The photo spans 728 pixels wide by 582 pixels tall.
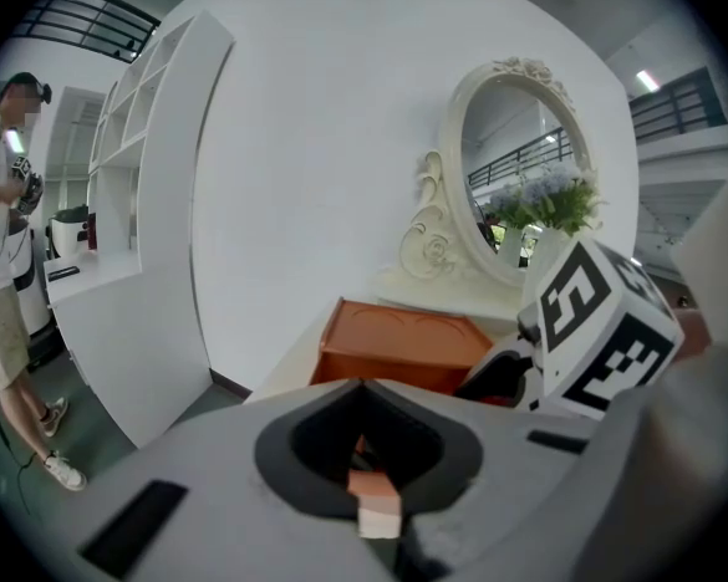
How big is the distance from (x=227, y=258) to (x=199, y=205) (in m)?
0.28

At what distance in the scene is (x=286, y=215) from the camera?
21.55 inches

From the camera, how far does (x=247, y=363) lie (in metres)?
0.79

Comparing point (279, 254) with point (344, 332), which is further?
point (279, 254)

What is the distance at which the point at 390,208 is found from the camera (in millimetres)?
481

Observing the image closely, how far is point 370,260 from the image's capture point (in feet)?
1.76

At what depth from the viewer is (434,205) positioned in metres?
0.40

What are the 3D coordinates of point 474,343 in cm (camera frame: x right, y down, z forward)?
(16.8, 8.1, 25.7)

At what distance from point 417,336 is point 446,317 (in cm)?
10.3

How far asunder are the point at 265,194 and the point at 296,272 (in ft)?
0.94

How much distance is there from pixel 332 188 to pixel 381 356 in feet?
1.59

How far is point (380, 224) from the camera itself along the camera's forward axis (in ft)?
1.64

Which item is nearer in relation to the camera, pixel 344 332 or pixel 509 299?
pixel 344 332

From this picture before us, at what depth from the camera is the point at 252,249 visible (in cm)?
60.5

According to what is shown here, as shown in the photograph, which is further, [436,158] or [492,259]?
[492,259]

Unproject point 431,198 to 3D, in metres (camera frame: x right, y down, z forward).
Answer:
(0.158, -0.217, 0.398)

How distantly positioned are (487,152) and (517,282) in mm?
357

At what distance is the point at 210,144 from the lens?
51.3cm

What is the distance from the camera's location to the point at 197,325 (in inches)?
30.05

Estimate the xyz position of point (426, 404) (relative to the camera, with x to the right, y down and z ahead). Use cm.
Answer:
(2.8, 5.1, 7.5)

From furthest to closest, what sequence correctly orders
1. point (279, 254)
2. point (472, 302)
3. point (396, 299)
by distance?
1. point (279, 254)
2. point (472, 302)
3. point (396, 299)

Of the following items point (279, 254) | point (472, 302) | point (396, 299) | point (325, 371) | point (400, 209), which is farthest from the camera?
point (279, 254)

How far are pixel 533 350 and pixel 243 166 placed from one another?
0.85 metres
